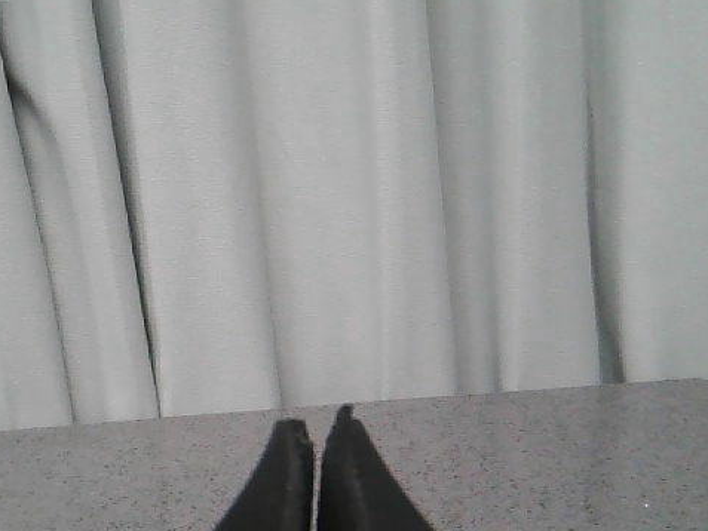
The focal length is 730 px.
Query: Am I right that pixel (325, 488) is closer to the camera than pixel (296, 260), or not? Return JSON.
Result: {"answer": true}
